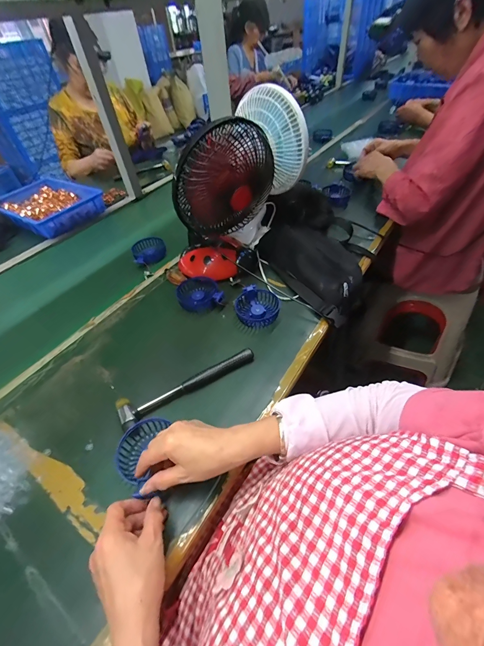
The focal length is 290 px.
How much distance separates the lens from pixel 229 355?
1.857 ft

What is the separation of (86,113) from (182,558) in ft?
5.137

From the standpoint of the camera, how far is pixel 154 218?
115.9 centimetres

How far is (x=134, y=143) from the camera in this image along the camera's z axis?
1.307m

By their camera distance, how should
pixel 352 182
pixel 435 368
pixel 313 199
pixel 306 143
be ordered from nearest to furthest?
pixel 306 143, pixel 313 199, pixel 352 182, pixel 435 368

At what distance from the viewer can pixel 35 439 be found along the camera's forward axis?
457 mm

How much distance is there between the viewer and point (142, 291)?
68.6cm

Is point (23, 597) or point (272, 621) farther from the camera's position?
point (23, 597)

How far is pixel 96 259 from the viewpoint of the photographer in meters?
1.109

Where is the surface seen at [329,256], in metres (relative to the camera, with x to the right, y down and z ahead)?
(0.180, -0.137, 0.604)

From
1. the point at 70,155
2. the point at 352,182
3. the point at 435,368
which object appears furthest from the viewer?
the point at 70,155

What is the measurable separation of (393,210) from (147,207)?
852 millimetres

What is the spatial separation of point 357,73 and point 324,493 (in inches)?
83.80

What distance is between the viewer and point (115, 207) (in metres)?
1.031

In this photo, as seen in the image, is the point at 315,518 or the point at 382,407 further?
the point at 382,407

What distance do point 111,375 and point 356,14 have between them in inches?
76.46

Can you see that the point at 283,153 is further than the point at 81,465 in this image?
Yes

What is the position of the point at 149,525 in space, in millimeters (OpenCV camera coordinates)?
(-101, 221, 321)

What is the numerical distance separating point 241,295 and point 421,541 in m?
0.481

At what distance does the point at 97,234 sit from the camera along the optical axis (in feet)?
3.552

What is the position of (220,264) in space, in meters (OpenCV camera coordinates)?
(-0.049, -0.136, 0.676)

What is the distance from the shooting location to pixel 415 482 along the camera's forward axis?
0.213 meters

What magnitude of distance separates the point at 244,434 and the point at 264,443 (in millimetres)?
28
